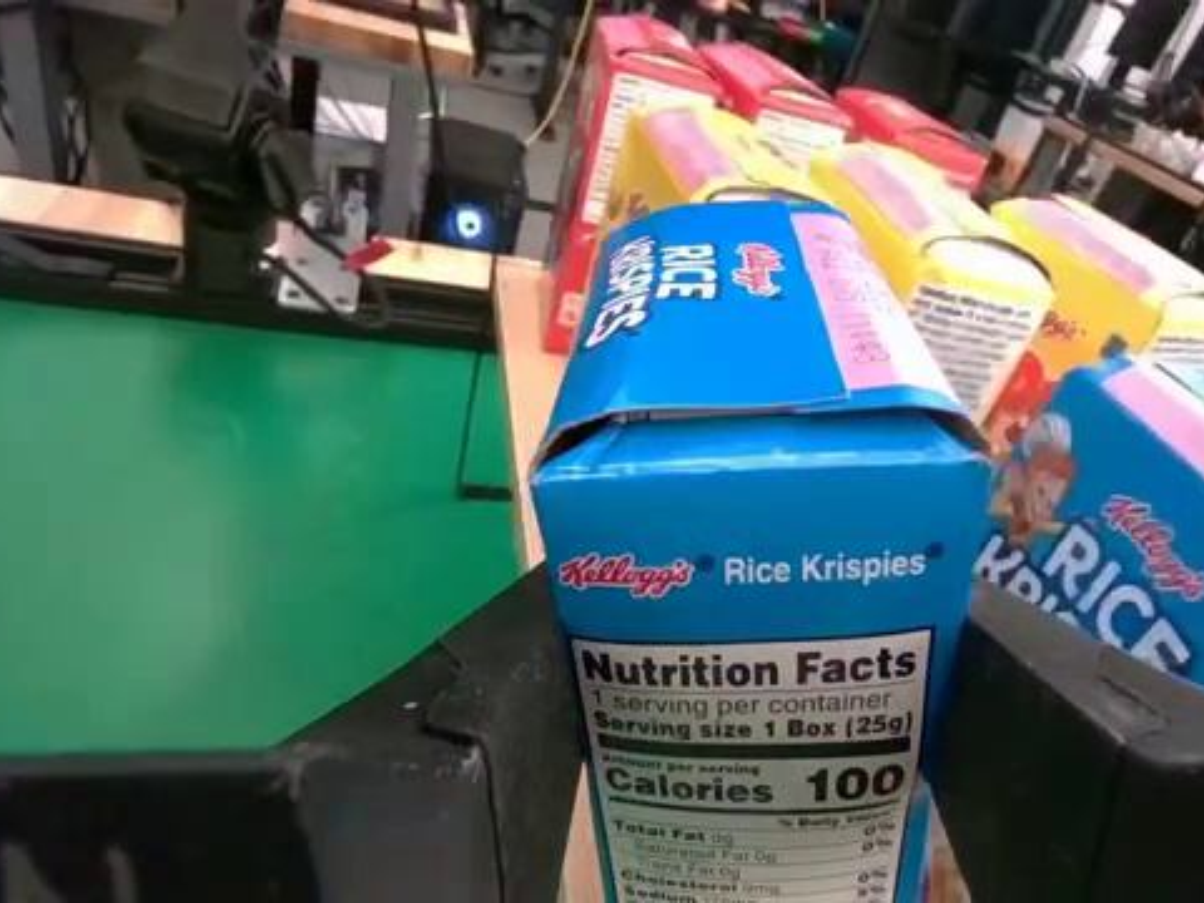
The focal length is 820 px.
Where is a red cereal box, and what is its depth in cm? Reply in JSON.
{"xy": [894, 124], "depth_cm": 32.0}
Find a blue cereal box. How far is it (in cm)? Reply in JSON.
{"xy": [766, 472], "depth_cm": 7.2}
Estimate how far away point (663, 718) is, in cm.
8.6
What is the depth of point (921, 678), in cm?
8.3
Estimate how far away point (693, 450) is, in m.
0.073
